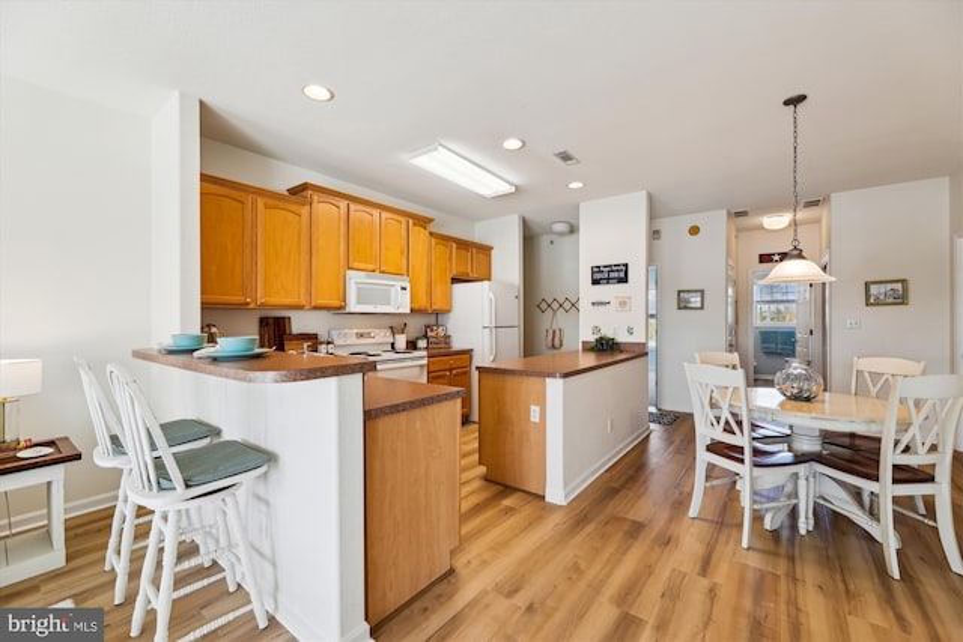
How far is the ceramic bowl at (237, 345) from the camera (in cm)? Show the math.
Endpoints: (217, 345), (258, 343)
Physical span ~ 16.4 cm
Apparent span = sqrt((258 - 217)**2 + (345 - 343)**2) = 41 px
Focal length ~ 390 px
Distance from the camera = focal length * physical span / apparent span = 390 * 16.4 / 41 = 156.0 cm
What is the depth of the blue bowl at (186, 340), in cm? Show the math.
Endpoints: (170, 340), (206, 340)
Physical span ~ 16.9 cm
Apparent span = 206 - 170 = 36 px
Distance from the camera = focal length * physical span / apparent span = 390 * 16.9 / 36 = 183.1 cm
